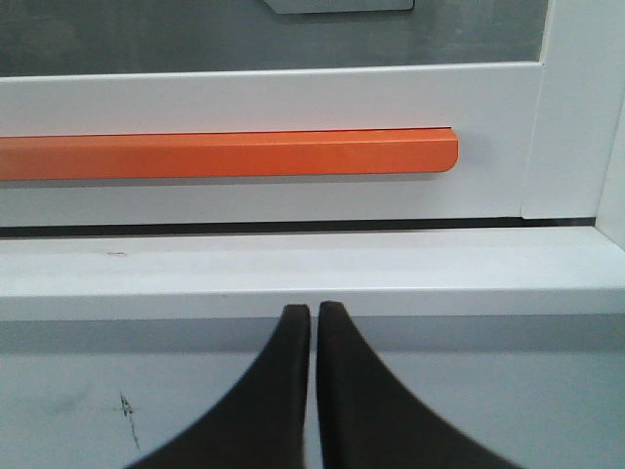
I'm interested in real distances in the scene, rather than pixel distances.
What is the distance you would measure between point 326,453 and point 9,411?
34.1 centimetres

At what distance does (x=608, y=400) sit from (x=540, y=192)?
13.5cm

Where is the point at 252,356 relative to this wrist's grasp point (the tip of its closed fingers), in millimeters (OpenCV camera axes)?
(-41, 62, 206)

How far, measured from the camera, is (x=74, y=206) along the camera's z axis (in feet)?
1.098

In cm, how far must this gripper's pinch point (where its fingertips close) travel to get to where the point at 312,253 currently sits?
20.4

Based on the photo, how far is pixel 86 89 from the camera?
30.4 cm

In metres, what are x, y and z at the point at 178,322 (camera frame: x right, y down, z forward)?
(-0.087, 0.067, 0.314)

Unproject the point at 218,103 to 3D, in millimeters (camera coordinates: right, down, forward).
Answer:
(-60, -74, 309)

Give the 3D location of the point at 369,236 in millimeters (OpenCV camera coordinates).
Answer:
(40, 13, 338)

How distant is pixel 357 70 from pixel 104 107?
162 mm

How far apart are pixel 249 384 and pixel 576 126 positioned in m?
0.298

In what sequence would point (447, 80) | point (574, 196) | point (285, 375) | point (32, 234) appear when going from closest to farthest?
point (285, 375)
point (447, 80)
point (574, 196)
point (32, 234)

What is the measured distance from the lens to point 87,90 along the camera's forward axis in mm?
304

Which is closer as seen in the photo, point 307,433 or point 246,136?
point 246,136

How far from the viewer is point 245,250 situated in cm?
32.9

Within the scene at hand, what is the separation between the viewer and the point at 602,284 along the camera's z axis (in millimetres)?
286

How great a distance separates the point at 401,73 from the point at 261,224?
5.61 inches

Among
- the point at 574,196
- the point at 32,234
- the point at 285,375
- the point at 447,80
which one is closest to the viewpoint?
the point at 285,375

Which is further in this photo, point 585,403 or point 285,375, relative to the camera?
point 585,403

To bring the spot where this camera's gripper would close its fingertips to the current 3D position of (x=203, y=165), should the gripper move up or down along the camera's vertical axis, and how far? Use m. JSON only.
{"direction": "up", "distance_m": 0.063}

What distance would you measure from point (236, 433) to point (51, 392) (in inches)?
13.15

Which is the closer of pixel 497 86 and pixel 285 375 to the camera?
pixel 285 375

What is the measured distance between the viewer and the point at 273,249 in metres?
0.330

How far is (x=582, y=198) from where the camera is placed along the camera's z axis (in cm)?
32.8

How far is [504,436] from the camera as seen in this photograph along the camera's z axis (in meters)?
0.323

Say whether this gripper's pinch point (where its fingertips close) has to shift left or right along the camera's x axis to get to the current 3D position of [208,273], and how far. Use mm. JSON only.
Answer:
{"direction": "left", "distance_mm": 67}

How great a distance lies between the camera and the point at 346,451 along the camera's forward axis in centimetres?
6.2
